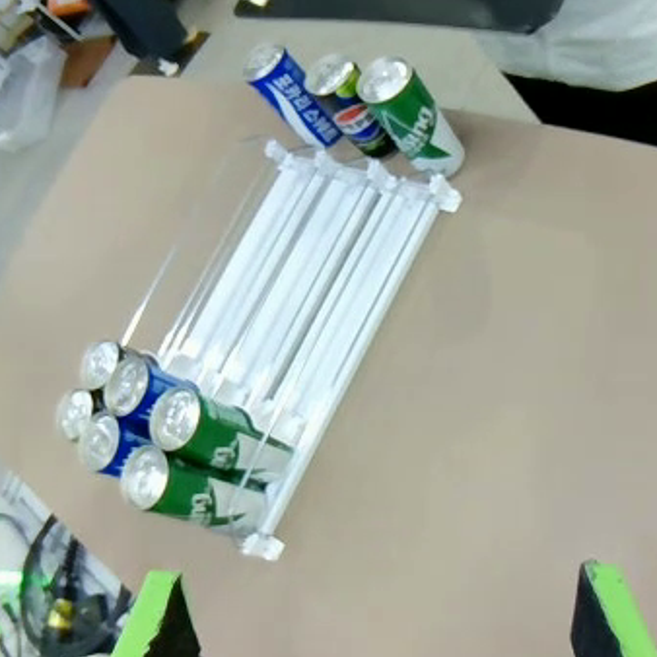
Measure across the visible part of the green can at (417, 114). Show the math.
Actual size: about 4.9 cm
Opposite edges: (390, 134), (434, 102)
Apparent size = sqrt((434 - 390)^2 + (134 - 102)^2) = 54 px
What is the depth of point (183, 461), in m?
0.546
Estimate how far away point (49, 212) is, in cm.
99.9
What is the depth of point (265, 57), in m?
0.665
